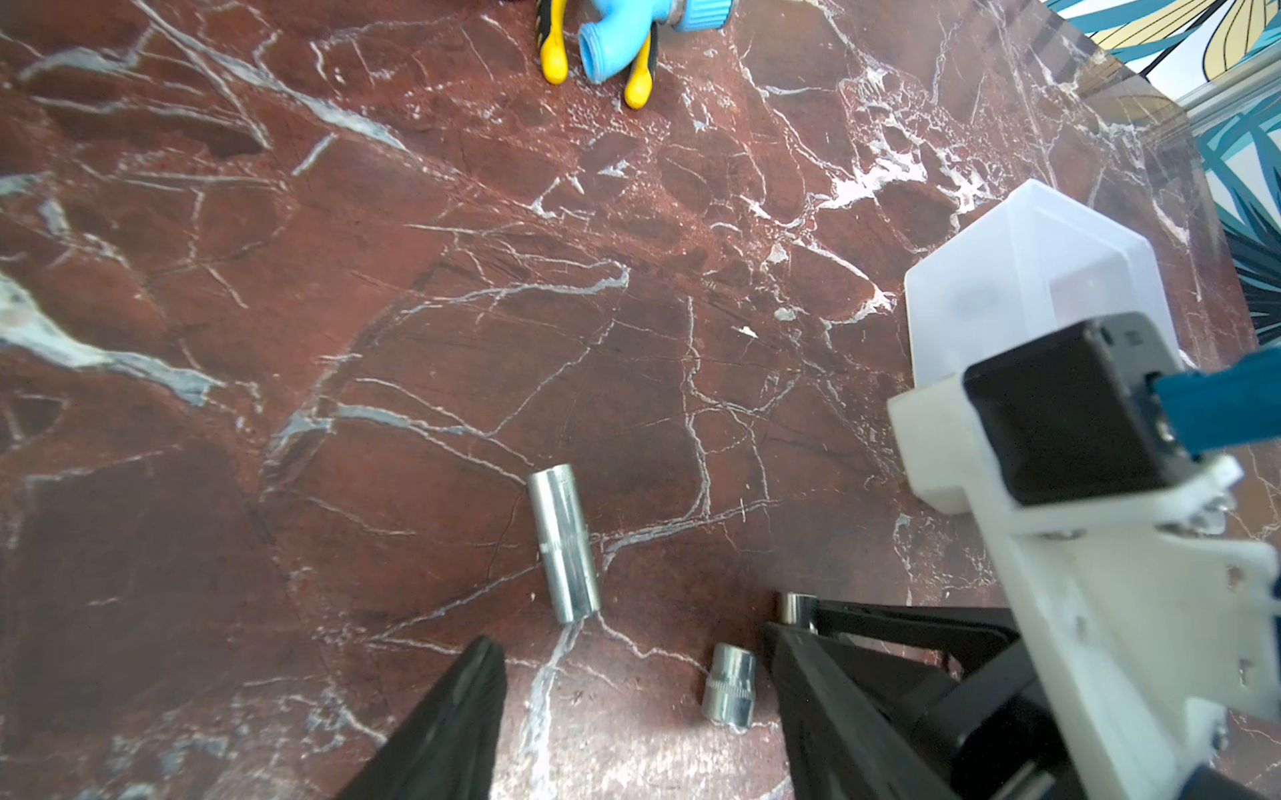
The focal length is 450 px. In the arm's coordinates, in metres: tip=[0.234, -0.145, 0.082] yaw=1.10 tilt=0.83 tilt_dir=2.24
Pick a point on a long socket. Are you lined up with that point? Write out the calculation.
Long socket: at (563, 544)
Going straight down, the gripper lands at: (566, 608)
Gap right in the picture ≈ -0.002 m
Gap up in the picture ≈ 0.019 m
Picture right, in the arm's axes = (cos(yaw), sin(yaw)) = (cos(1.10), sin(1.10)) = (0.454, 0.891)
Picture up, in the arm's axes = (-sin(yaw), cos(yaw)) = (-0.891, 0.454)
Move = gap right × picture right + gap up × picture up = -0.002 × (0.454, 0.891) + 0.019 × (-0.891, 0.454) = (-0.018, 0.007) m
Target = tip + move = (0.234, -0.145) + (-0.018, 0.007) = (0.216, -0.138) m
Length of the move = √((-0.018)² + 0.007²) = 0.019 m
Lined up (within 0.02 m)? 0.019 < 0.02, so yes
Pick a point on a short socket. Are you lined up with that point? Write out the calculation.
Short socket: at (728, 686)
Going straight down, the gripper lands at: (566, 608)
Gap right in the picture ≈ 0.061 m
Gap up in the picture ≈ -0.029 m
Picture right, in the arm's axes = (cos(yaw), sin(yaw)) = (cos(1.10), sin(1.10)) = (0.454, 0.891)
Picture up, in the arm's axes = (-sin(yaw), cos(yaw)) = (-0.891, 0.454)
Move = gap right × picture right + gap up × picture up = 0.061 × (0.454, 0.891) + (-0.029) × (-0.891, 0.454) = (0.054, 0.041) m
Target = tip + move = (0.234, -0.145) + (0.054, 0.041) = (0.288, -0.104) m
Length of the move = √(0.054² + 0.041²) = 0.068 m
Lined up (within 0.02 m)? 0.068 ≥ 0.02, so no
